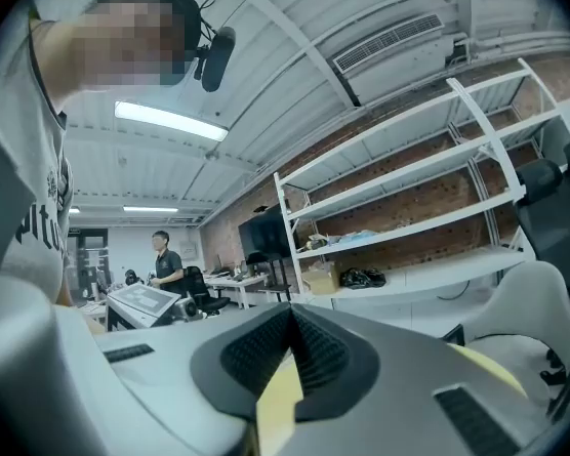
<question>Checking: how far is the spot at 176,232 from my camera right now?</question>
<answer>4.76m.</answer>
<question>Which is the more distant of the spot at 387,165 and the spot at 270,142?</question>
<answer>The spot at 270,142.</answer>
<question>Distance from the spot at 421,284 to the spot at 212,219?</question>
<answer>4.86m.</answer>
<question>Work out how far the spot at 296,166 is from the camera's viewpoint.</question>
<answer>2.40m.</answer>
